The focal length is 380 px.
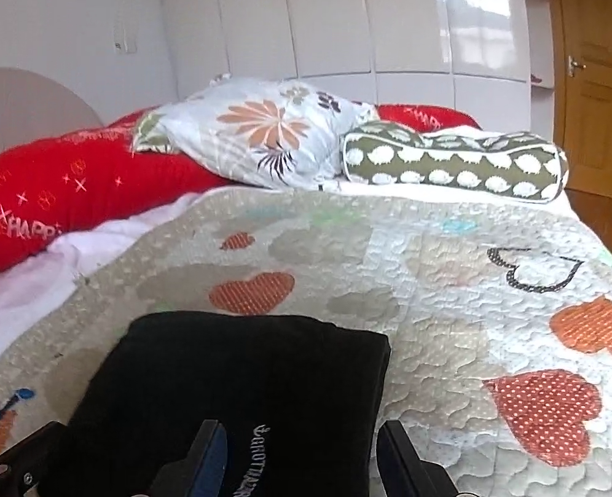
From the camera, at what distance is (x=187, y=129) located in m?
0.706

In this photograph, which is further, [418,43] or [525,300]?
[418,43]

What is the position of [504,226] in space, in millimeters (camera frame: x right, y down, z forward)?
(276, -43, 484)

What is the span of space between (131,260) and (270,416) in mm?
408

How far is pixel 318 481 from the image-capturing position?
0.520 ft

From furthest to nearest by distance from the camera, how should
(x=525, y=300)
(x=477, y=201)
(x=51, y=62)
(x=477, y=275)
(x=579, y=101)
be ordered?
(x=579, y=101), (x=51, y=62), (x=477, y=201), (x=477, y=275), (x=525, y=300)

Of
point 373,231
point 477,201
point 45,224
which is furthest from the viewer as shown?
point 45,224

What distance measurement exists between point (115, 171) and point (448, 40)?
5.933 ft

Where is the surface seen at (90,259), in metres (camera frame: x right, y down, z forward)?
(-0.357, 0.002, 0.561)

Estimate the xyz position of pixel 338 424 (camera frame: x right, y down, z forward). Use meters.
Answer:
(0.018, 0.093, 0.186)

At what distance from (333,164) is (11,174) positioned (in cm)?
68.1

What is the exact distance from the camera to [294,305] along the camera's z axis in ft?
1.207

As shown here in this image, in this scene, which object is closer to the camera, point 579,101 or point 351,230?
point 351,230

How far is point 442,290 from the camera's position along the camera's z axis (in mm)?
361

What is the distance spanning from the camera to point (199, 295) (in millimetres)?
409

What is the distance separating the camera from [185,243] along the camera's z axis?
0.539 meters

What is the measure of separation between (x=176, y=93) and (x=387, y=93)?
1.382m

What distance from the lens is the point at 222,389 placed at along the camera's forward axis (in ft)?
0.697

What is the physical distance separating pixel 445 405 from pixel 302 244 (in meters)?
0.289

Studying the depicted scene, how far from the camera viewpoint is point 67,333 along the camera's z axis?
37.5 cm

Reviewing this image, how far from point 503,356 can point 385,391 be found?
0.102 metres

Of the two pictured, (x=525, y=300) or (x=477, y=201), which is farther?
(x=477, y=201)

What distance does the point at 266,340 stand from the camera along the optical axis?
0.239 metres
